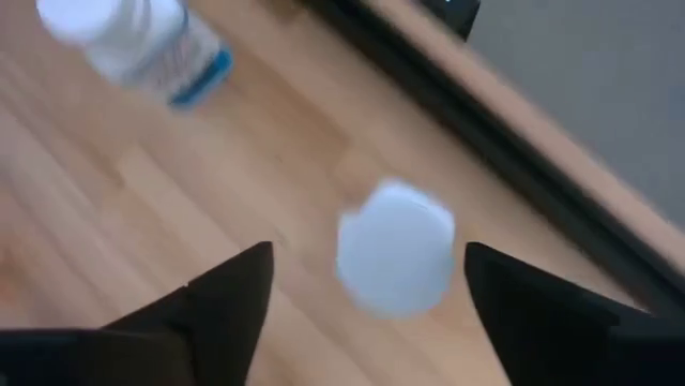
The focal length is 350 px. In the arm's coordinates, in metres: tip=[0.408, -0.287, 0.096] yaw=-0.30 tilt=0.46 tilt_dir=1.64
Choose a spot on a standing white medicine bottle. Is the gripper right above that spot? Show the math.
Standing white medicine bottle: at (396, 249)
Going straight down, the gripper lands at: (375, 251)
Offset right in the picture: about 0.007 m
Offset up in the picture: about 0.001 m
Picture right, in the arm's axes = (cos(yaw), sin(yaw)) = (cos(-0.30), sin(-0.30)) = (0.955, -0.296)
Picture up, in the arm's axes = (-sin(yaw), cos(yaw)) = (0.296, 0.955)
Move = offset right * picture right + offset up * picture up = 0.007 * (0.955, -0.296) + 0.001 * (0.296, 0.955) = (0.007, -0.001) m
Target = tip + move = (0.408, -0.287) + (0.007, -0.001) = (0.415, -0.288) m
Distance to move = sqrt(0.007^2 + (-0.001)^2) = 0.007 m
Lined up (within 0.02 m)? 0.007 < 0.02, so yes
